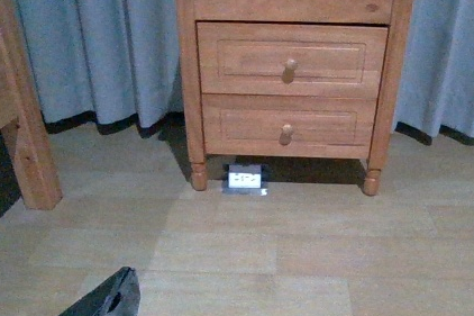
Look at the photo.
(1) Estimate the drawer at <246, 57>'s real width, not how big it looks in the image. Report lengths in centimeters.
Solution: 13.4 cm
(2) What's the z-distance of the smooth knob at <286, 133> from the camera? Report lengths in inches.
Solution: The smooth knob at <286, 133> sits about 37.4 in away.
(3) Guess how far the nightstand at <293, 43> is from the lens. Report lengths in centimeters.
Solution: Around 87.0 cm.
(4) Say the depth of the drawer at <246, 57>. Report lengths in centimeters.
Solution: About 88.3 cm from the camera.
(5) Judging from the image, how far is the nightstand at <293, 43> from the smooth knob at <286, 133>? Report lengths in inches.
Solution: ~7.2 in
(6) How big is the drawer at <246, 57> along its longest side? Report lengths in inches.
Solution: Somewhere around 14.2 in.
